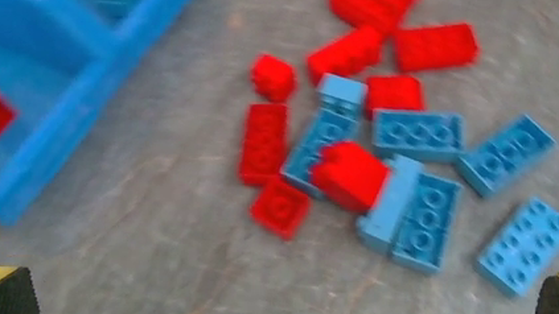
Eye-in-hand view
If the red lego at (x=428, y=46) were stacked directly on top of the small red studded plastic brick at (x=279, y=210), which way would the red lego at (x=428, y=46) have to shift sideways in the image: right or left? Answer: left
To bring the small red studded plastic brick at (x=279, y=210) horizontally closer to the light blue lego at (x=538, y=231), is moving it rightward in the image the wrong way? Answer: no
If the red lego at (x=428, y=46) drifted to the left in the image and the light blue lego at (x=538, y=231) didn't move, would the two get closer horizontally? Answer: no
